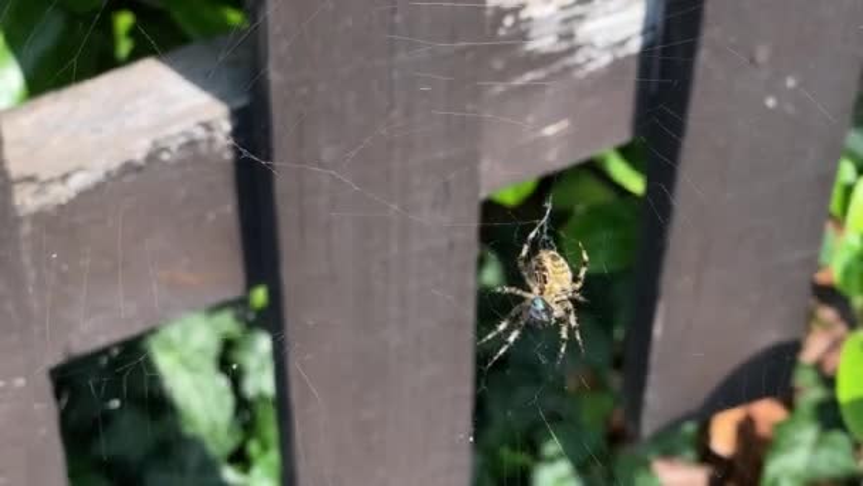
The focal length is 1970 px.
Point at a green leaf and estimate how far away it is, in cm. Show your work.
Location: (199, 377)
Opposite edges: (186, 316), (216, 456)
Size in the image = sqrt((216 - 186)^2 + (456 - 316)^2) = 143 px
Physical size: about 5.1 cm
Distance from the camera = focal length * physical size / size in the image = 1970 * 5.1 / 143 = 70.3 cm
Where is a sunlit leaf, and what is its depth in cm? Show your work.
Location: (254, 364)
Opposite edges: (250, 330), (259, 397)
Size in the image = sqrt((259 - 250)^2 + (397 - 330)^2) = 68 px
Physical size: about 2.5 cm
Distance from the camera = focal length * physical size / size in the image = 1970 * 2.5 / 68 = 72.4 cm
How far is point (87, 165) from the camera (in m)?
0.50
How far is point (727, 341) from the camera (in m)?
0.63
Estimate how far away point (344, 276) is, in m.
0.53
